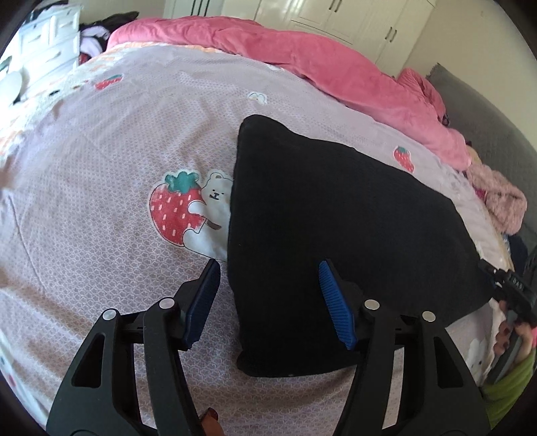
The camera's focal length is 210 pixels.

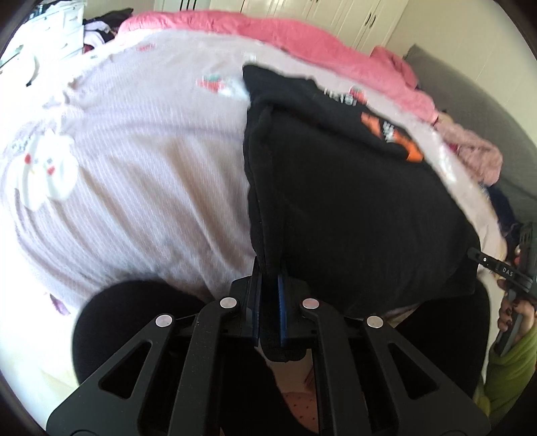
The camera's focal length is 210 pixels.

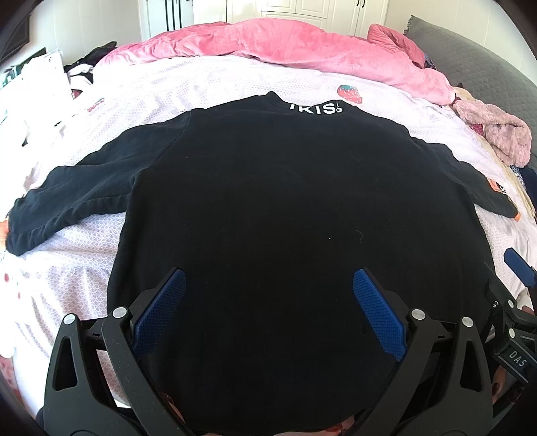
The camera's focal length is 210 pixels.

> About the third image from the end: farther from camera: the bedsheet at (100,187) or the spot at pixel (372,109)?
spot at pixel (372,109)
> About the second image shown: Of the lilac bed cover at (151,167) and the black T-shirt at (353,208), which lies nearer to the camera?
lilac bed cover
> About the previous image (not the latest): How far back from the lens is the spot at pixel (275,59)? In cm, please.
43.8
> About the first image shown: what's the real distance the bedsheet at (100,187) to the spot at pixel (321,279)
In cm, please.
18.7
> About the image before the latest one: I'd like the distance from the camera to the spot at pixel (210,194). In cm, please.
15.1
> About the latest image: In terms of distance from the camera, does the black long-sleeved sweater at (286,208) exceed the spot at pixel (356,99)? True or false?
False
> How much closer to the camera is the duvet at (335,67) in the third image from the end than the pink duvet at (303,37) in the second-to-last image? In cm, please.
10.4
